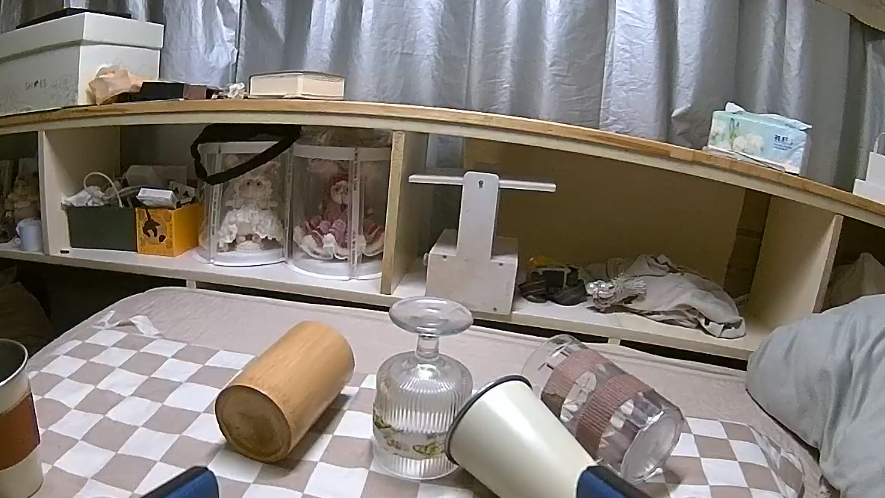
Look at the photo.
- Give your best guess for how wide the wooden cup seen at column 271, row 402 is. Tell me briefly.
- Maybe 6.8 cm.
